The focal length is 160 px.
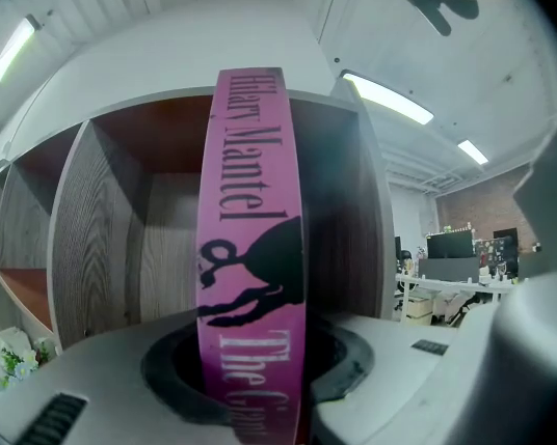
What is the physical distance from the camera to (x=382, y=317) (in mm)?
86

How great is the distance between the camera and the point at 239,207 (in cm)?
6.8

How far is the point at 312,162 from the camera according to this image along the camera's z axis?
0.161 metres

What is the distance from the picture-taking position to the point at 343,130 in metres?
0.121

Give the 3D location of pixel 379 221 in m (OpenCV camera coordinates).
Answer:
(0.067, -0.001, 0.095)

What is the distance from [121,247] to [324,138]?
25.8 cm

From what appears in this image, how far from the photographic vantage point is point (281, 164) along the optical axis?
0.074 metres

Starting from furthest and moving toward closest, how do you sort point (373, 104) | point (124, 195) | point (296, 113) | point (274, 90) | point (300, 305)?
point (373, 104) → point (124, 195) → point (296, 113) → point (274, 90) → point (300, 305)

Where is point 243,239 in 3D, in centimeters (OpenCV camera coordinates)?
(-1.5, 0.7, 6.5)

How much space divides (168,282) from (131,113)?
20.6 cm

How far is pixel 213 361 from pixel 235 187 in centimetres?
8.0

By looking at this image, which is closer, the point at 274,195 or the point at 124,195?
the point at 274,195

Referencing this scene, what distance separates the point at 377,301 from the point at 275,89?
15.4 centimetres

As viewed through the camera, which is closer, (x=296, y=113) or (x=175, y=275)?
(x=296, y=113)

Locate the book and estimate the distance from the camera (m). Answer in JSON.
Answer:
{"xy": [249, 194], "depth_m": 0.069}

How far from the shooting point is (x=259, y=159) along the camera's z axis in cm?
7.4

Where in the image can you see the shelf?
(99, 248)

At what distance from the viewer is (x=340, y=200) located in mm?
136

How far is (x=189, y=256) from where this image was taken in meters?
0.188
